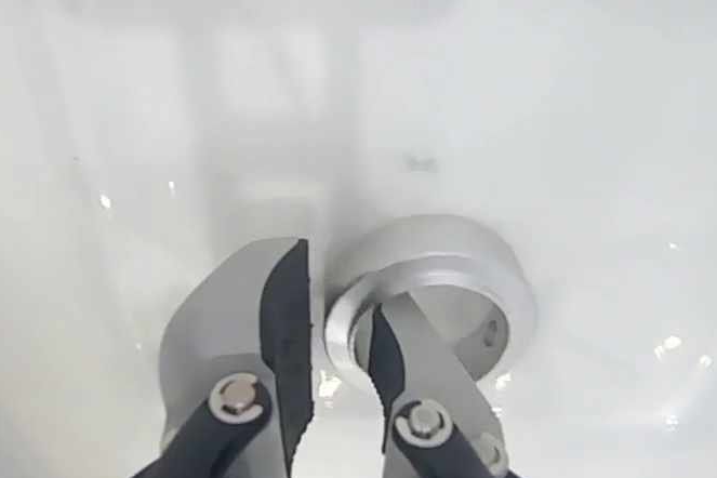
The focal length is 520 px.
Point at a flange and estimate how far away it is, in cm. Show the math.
Pixel: (464, 275)
Edge pixels: (326, 307), (531, 291)
Apparent size = √((531 - 326)² + (307 - 291)²) = 206 px
Actual size ≈ 4.6 cm
Distance from the camera = focal length × actual size / apparent size = 520 × 4.6 / 206 = 11.6 cm
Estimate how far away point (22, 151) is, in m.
0.100
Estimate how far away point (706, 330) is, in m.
0.126
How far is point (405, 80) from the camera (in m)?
0.091
